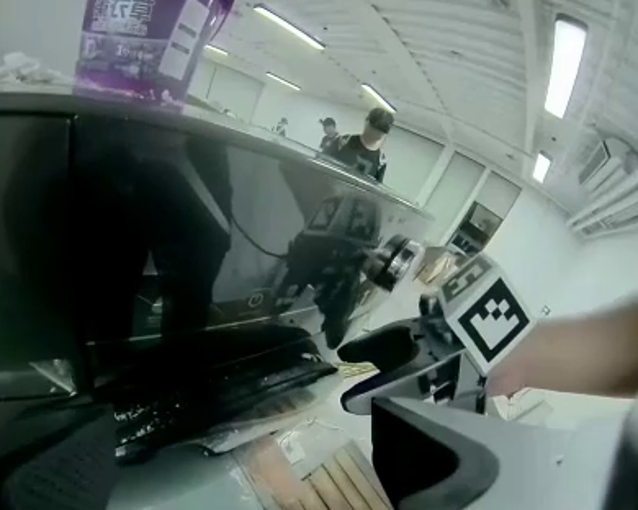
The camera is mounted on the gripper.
(1) what is distance of the spot at <285, 246> to the camera
Solution: 0.128 m.
(2) What's the distance from my viewpoint to the spot at <164, 147>?
Solution: 0.063 m.
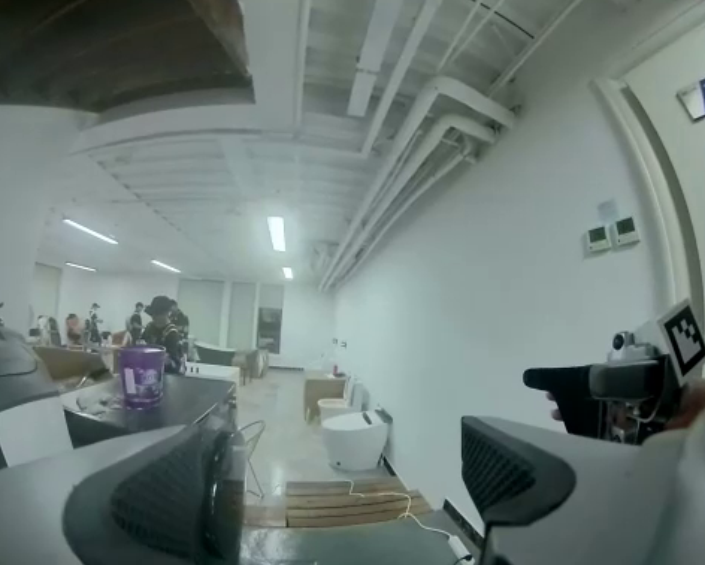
(3) what is distance of the spot at <395, 337> to the camera
Solution: 2.192 m.
(4) What's the distance from my viewpoint to the spot at <278, 456>?
Solution: 1.814 m.
